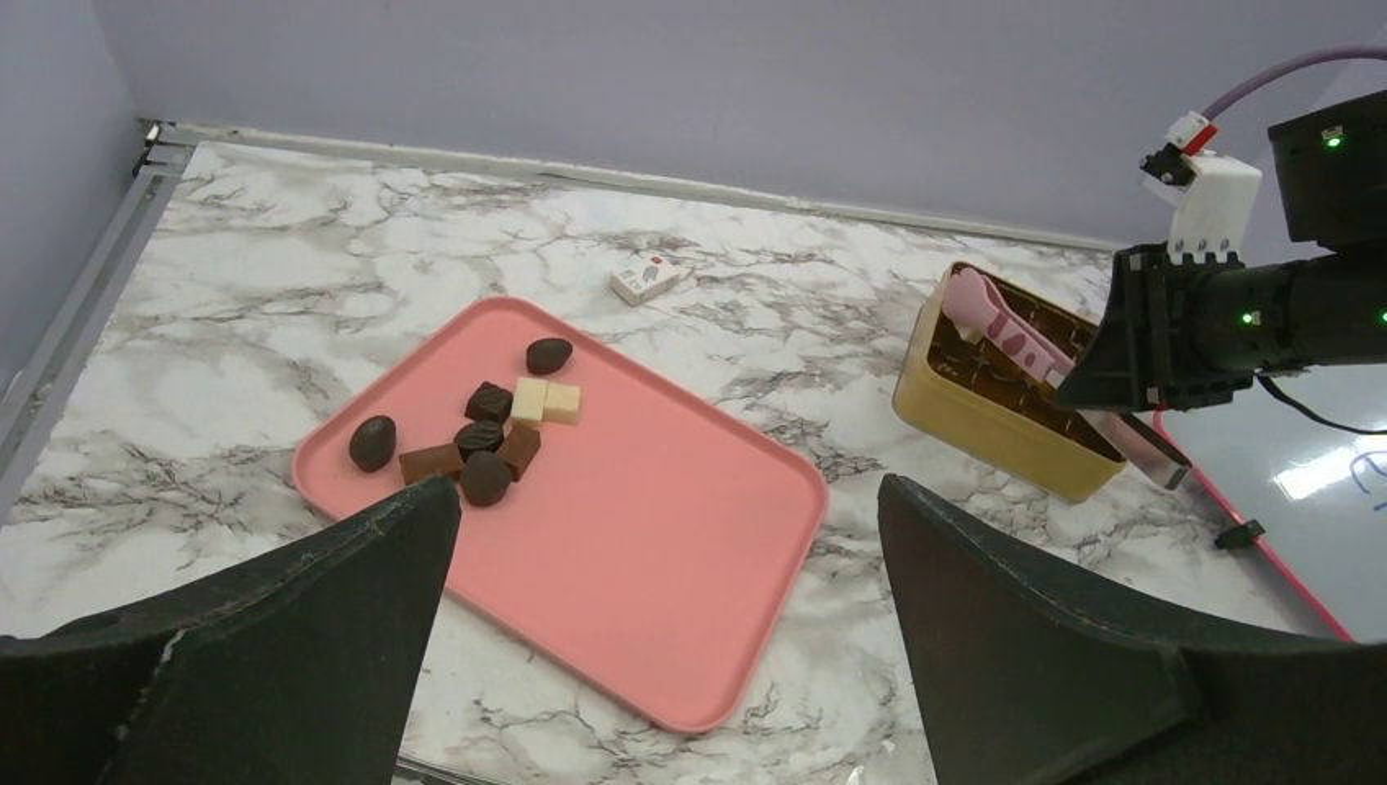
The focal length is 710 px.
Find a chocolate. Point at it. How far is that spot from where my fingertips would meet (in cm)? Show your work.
Where the fingertips would meet: pixel (665, 491), depth ≈ 14.9 cm
Chocolate: pixel (373, 437), depth ≈ 43.5 cm
Forward = object depth - fingertip depth = 43.5 - 14.9 = 28.6 cm
Right of the fingertips ≈ -19.4 cm
Down from the fingertips ≈ 0.4 cm
Total distance = √(forward² + right² + down²) = √(28.6² + (-19.4)² + 0.4²) = 34.6 cm
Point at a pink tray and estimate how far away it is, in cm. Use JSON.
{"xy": [633, 556], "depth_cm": 45.2}
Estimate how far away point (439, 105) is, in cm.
65.2
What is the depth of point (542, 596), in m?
0.420
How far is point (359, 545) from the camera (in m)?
0.104
